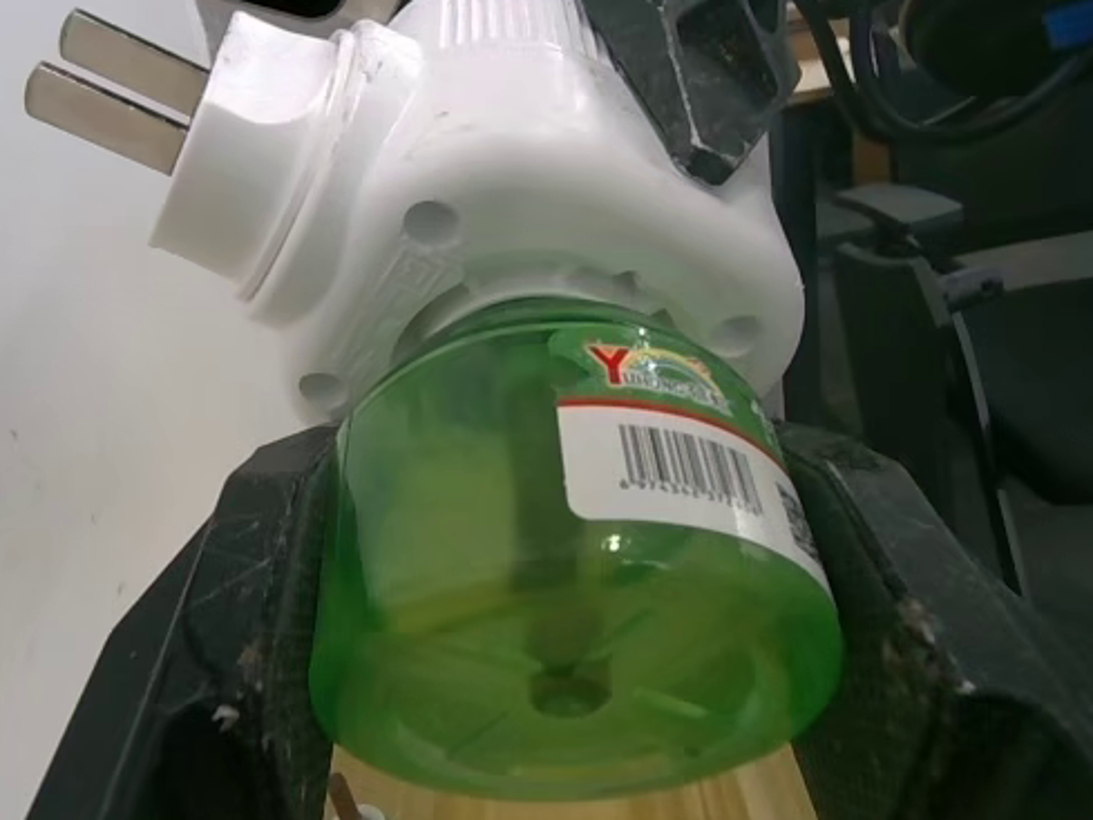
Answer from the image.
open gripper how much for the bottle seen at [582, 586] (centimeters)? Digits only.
3.9
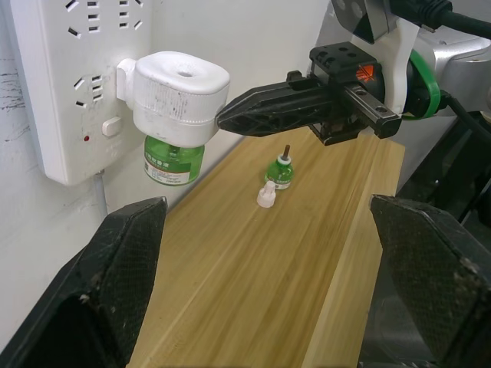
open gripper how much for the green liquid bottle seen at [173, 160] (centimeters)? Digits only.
4.1
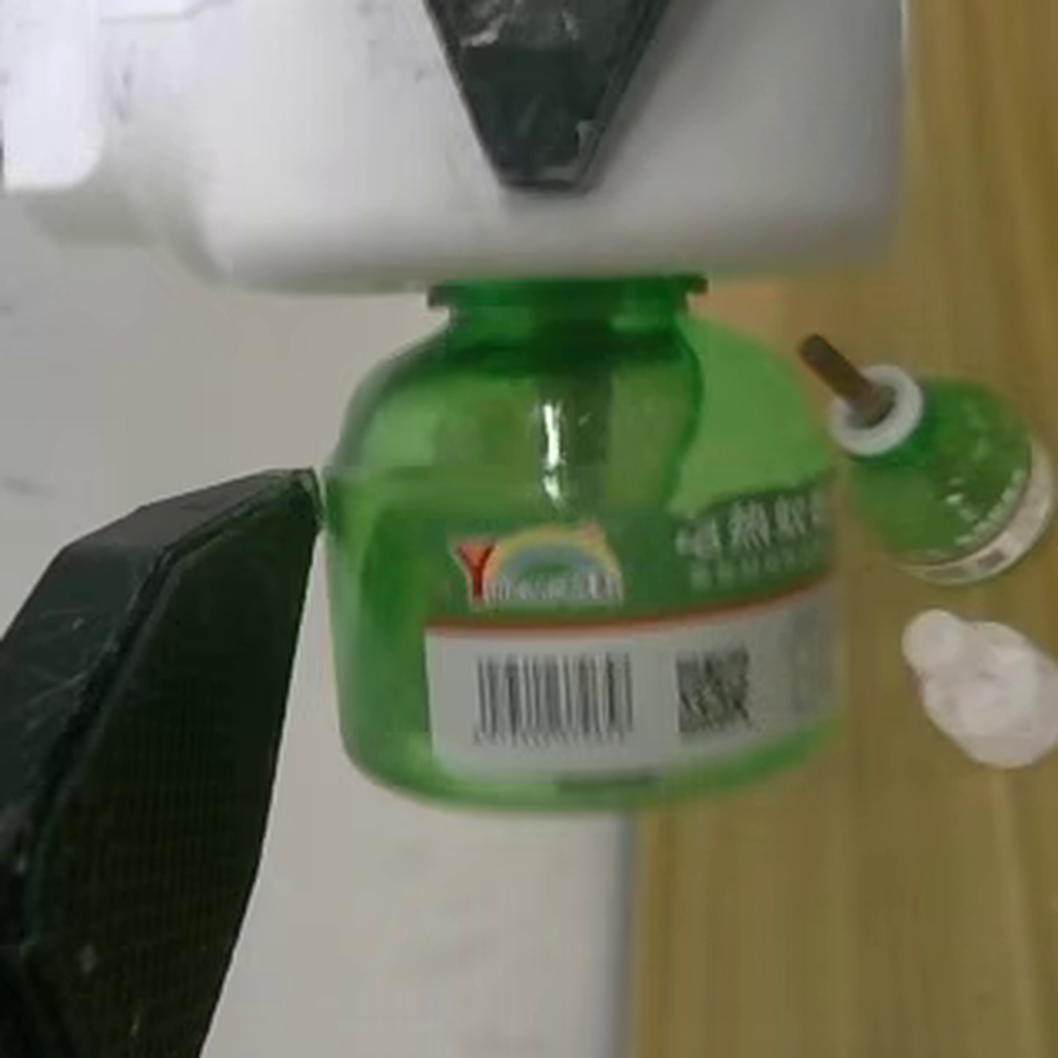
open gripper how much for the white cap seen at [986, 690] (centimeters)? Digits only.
2.8
